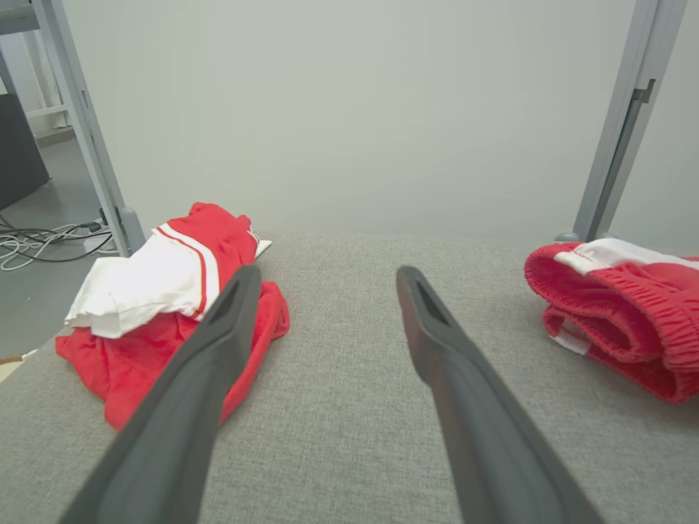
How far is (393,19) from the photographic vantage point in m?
0.535

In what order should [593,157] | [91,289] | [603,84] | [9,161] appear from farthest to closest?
[9,161] → [593,157] → [603,84] → [91,289]

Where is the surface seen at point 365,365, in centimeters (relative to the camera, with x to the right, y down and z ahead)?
(1.1, 6.8, 23.7)

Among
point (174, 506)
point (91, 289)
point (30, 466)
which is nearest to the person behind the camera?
point (174, 506)

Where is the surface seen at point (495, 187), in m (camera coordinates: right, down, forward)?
(0.262, -0.133, 0.639)

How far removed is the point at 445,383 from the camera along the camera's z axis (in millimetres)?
72

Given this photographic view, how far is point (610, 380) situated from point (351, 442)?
16.0cm

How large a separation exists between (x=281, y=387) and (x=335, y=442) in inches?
2.00

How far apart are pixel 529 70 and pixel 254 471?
62.7 centimetres

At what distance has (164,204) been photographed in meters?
0.804

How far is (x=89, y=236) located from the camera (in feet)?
3.928

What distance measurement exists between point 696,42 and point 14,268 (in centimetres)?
169.5

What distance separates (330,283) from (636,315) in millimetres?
216

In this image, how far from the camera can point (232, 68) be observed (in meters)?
0.617

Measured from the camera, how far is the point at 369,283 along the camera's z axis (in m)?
0.320

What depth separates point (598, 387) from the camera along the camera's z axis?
8.37 inches

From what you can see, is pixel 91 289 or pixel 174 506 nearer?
pixel 174 506

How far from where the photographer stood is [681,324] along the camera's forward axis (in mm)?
164

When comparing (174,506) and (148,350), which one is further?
(148,350)

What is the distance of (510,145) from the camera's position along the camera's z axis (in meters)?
0.598

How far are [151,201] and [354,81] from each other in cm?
54.0

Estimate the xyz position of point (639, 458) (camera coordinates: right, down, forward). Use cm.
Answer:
(14.4, 9.8, 17.7)

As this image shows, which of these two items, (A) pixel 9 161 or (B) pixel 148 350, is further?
(A) pixel 9 161
